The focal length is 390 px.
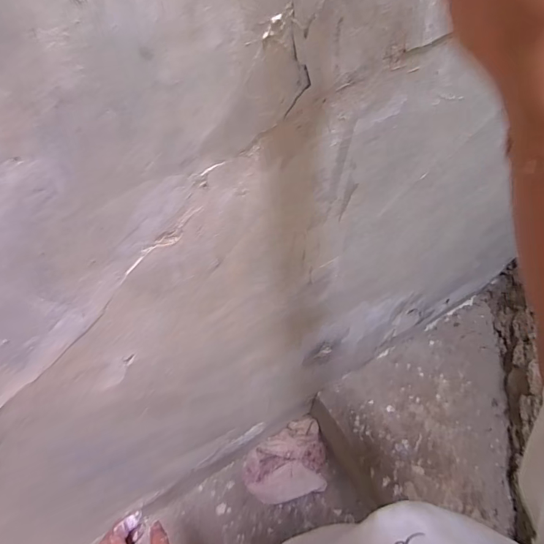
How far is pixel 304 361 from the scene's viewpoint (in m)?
0.861

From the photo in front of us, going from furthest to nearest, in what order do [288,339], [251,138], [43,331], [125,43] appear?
[288,339]
[43,331]
[251,138]
[125,43]

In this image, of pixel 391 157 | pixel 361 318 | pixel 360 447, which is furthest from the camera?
pixel 360 447

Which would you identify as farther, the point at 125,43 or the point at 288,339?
the point at 288,339

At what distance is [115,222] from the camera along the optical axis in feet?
1.114

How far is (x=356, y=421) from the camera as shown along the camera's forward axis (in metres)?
1.062

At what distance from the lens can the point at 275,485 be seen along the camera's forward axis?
1.089 m

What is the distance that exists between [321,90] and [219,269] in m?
0.222

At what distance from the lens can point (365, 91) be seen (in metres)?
0.383

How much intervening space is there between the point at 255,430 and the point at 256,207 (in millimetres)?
772

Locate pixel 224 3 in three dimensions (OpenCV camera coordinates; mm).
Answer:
(-31, -173, 254)

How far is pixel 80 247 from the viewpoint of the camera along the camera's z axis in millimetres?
337

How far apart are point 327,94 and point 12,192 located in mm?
265

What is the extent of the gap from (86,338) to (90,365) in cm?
5.2

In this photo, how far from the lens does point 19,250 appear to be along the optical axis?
30.5 cm

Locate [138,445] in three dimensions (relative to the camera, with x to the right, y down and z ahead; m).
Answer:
(-0.244, 0.317, 0.720)

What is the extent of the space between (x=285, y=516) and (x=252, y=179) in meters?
1.065

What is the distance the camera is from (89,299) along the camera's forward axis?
1.276ft

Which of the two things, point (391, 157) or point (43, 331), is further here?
point (391, 157)

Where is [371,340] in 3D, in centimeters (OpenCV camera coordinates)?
(24.8, 17.0, 97.7)

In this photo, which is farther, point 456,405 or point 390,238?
point 456,405

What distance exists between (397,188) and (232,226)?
10.89 inches

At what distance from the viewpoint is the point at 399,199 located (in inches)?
22.96
